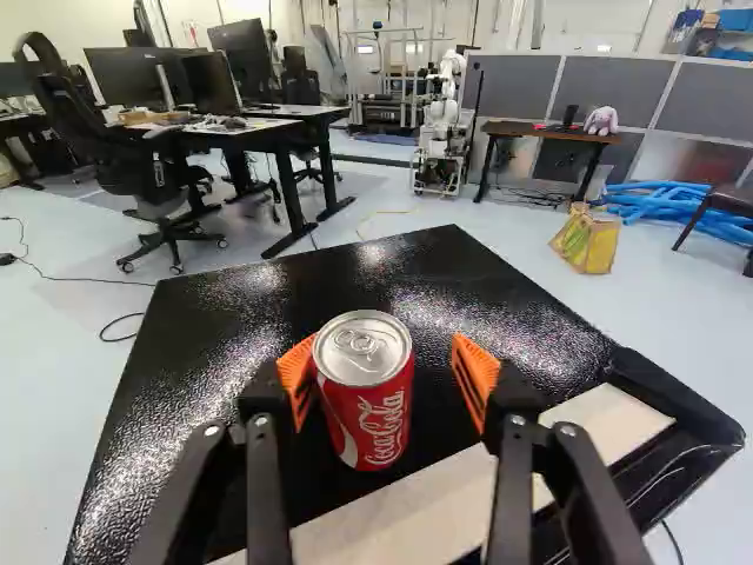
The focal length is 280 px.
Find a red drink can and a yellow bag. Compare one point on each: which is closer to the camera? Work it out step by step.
Red drink can: at (366, 396), depth ≈ 14.1 cm
Yellow bag: at (586, 238), depth ≈ 180.4 cm
Depths: 14.1 < 180.4
Closer: red drink can
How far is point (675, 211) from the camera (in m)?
2.37
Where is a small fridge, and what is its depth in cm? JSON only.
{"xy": [247, 341], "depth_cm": 29.8}
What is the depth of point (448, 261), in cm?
41.9
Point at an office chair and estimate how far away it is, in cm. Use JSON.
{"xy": [131, 164], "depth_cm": 143.0}
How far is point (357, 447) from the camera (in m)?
0.18
